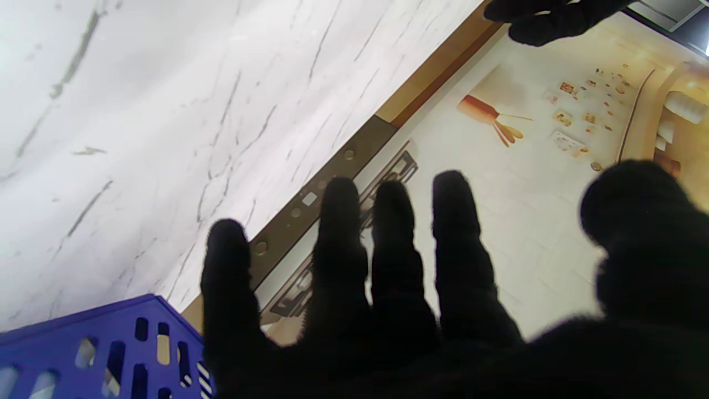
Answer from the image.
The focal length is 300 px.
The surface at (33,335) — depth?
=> 18.5 cm
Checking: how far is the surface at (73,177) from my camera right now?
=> 14.8 cm
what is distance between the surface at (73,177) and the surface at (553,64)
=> 69.3 cm
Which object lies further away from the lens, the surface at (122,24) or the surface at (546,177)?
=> The surface at (546,177)
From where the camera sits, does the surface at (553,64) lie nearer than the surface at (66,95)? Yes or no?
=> No
